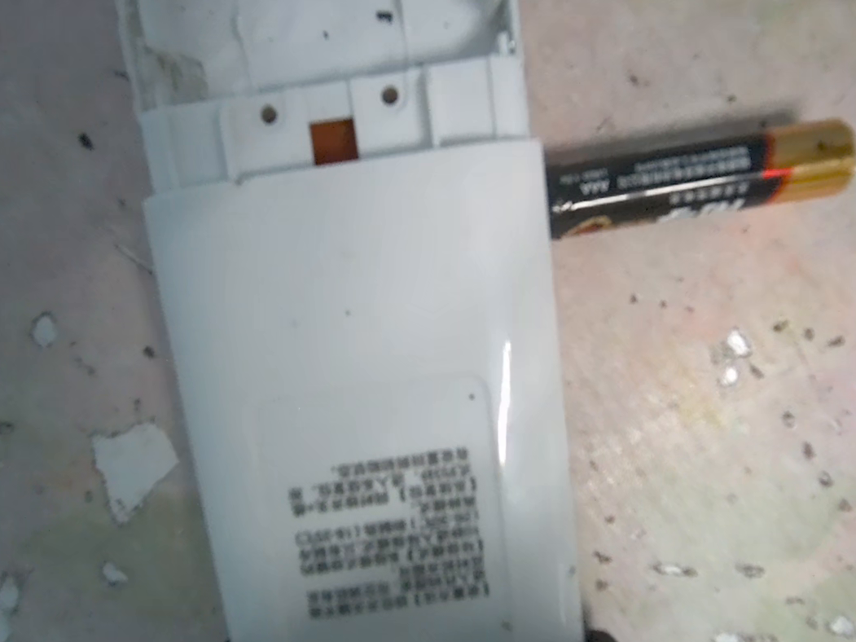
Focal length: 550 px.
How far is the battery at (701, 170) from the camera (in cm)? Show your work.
True span ≈ 1.3 cm
Opposite edges: (694, 125), (708, 211)
Span in pixels = √((708 − 694)² + (211 − 125)²) = 87 px
Depth = focal length × true span ÷ span in pixels = 550 × 1.3 ÷ 87 = 8.2 cm
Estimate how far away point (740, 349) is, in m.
0.086
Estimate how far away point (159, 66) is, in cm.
7.2
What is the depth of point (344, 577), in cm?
7.4
